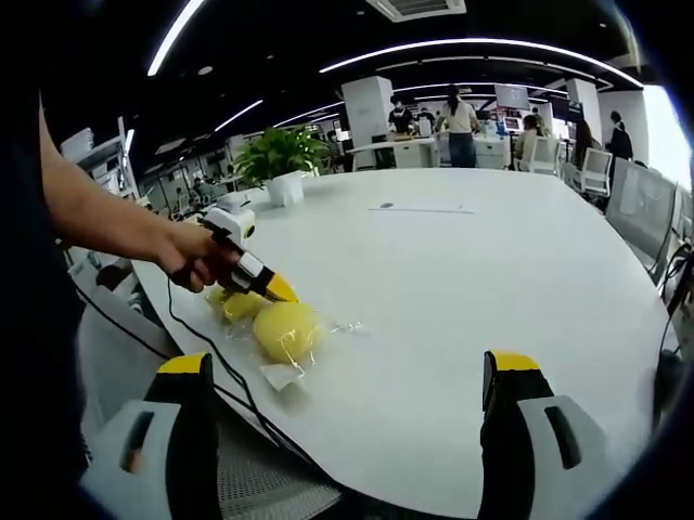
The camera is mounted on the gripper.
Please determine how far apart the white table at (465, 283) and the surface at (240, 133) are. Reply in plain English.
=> A string stretched from the white table at (465, 283) to the surface at (240, 133) would measure 689.5 centimeters.
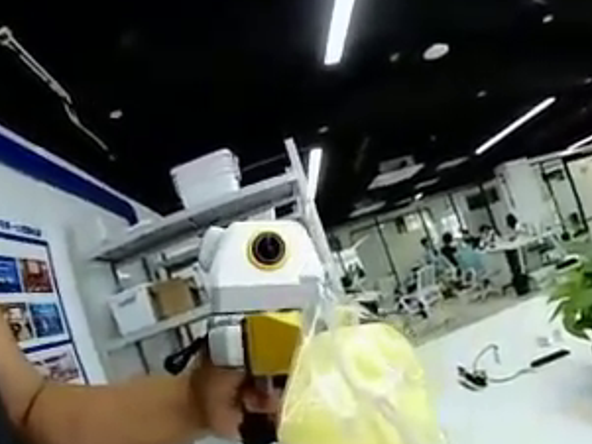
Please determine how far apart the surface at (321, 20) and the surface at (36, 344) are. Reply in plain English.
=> A string stretched from the surface at (321, 20) to the surface at (36, 344) would measure 258.1 centimeters.
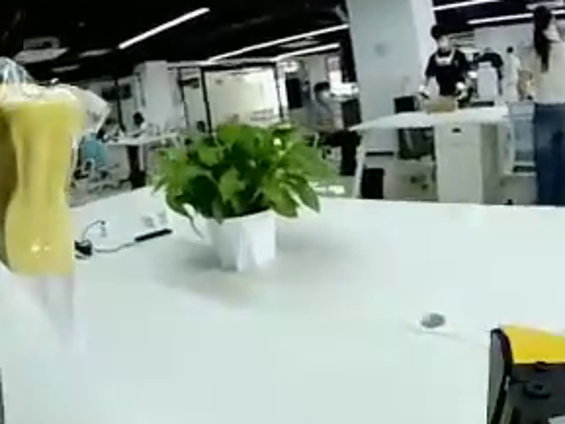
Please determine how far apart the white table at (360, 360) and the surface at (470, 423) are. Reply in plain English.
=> A string stretched from the white table at (360, 360) to the surface at (470, 423) would measure 19.0 centimeters.
